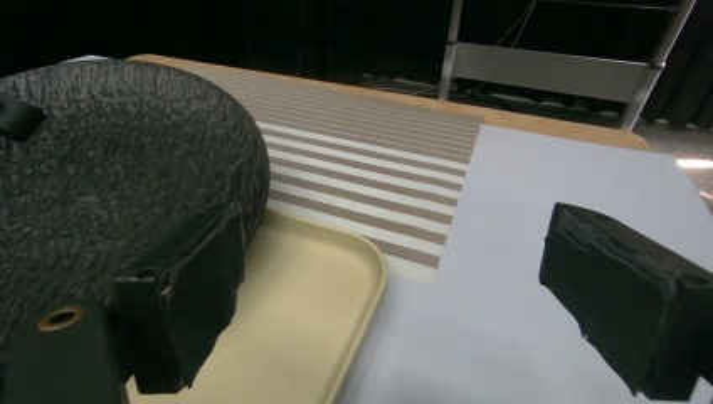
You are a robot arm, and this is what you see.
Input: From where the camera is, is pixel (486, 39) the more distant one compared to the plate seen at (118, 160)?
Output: Yes
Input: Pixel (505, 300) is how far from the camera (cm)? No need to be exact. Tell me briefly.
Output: The depth of pixel (505, 300) is 21cm.
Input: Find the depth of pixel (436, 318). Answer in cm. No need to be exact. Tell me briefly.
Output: Measured from the camera, pixel (436, 318) is 20cm away.
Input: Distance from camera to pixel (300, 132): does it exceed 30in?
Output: No
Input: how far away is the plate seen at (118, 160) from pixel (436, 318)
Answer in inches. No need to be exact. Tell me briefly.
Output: From pixel (436, 318) to the plate seen at (118, 160) it is 9in.
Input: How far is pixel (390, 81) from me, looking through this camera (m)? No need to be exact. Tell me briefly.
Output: In this image, the depth of pixel (390, 81) is roughly 2.23m.
